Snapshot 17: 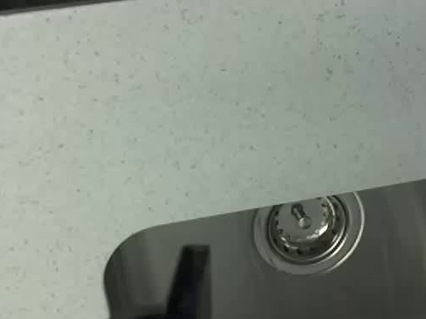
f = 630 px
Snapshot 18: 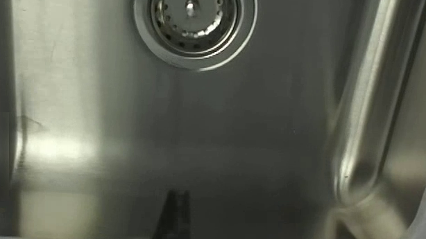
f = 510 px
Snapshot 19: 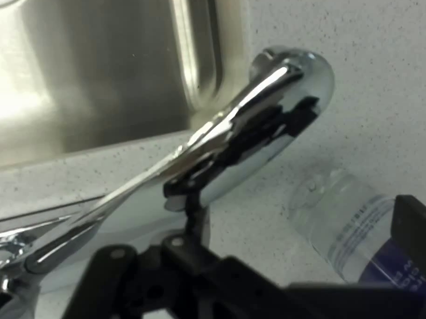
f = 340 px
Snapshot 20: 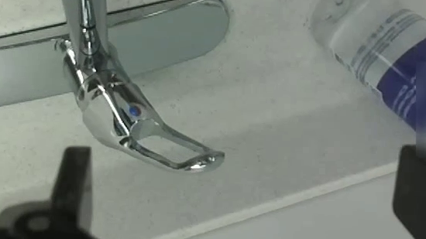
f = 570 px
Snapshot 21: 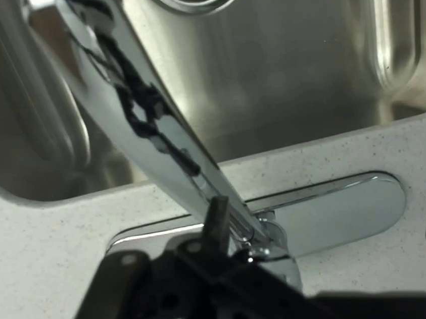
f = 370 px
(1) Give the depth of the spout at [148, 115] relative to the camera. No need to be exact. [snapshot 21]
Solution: 13 cm.
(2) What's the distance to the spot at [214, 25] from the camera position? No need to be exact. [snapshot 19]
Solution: 34 cm.
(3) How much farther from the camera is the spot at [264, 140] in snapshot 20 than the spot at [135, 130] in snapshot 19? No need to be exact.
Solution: 20 cm.
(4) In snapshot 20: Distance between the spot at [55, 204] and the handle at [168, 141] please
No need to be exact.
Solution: 25 cm.
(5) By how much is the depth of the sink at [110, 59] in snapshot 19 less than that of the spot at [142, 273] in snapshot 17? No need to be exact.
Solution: 24 cm.
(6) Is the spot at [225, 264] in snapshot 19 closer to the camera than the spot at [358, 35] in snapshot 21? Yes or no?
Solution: Yes.
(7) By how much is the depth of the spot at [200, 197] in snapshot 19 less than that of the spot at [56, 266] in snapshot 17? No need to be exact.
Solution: 29 cm.
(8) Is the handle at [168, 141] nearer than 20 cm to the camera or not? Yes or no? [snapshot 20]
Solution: No.
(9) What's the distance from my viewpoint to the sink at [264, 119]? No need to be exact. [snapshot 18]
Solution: 53 cm.
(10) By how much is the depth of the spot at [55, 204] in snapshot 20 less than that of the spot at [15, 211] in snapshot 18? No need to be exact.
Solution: 34 cm.
